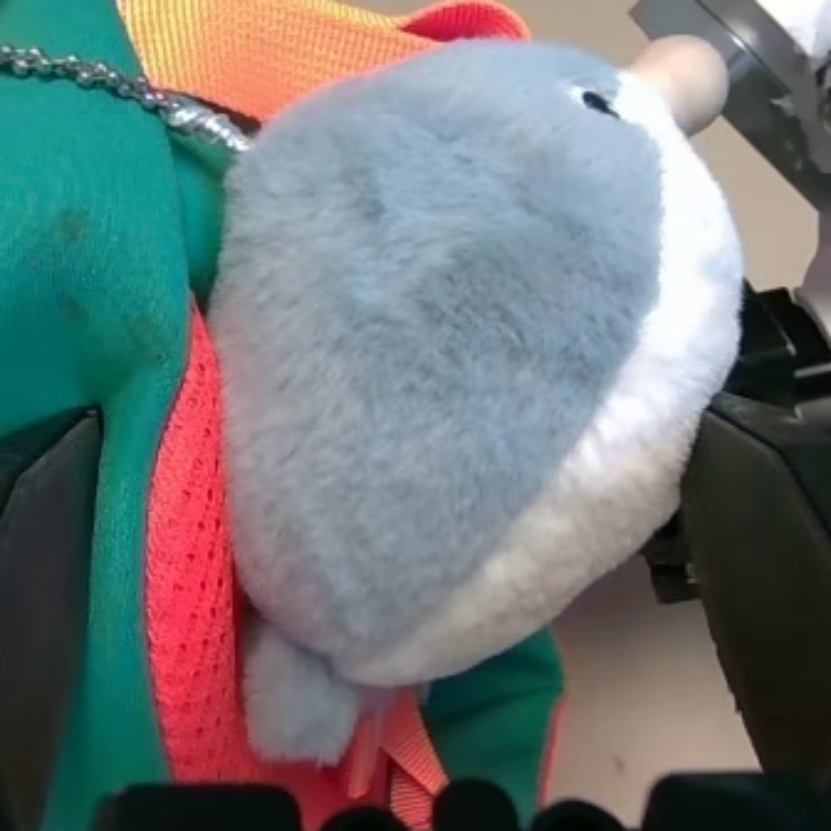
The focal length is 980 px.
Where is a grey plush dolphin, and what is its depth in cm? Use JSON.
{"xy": [476, 352], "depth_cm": 11.2}
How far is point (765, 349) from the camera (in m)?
0.18
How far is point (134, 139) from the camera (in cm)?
11.8
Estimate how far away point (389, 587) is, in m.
0.12
